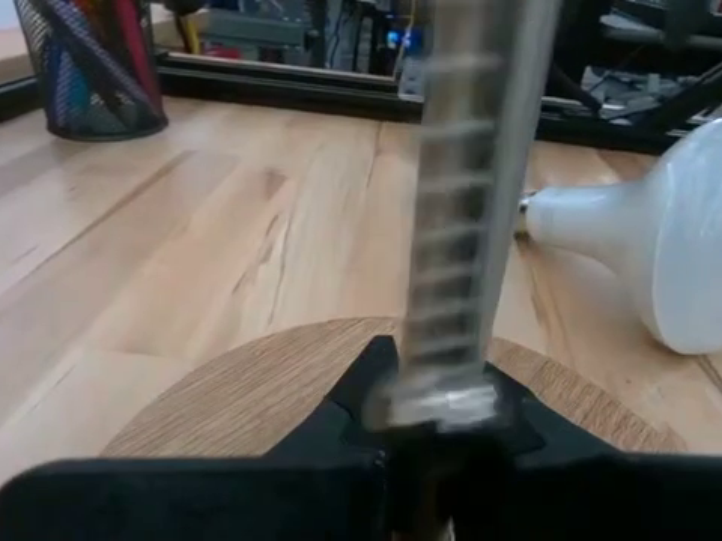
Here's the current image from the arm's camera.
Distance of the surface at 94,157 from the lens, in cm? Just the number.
34.0
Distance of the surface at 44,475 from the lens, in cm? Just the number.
3.5
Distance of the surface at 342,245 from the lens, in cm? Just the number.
26.7
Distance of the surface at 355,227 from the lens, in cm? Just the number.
28.6
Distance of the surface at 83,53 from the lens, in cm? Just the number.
32.5
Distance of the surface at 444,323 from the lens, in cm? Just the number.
6.7
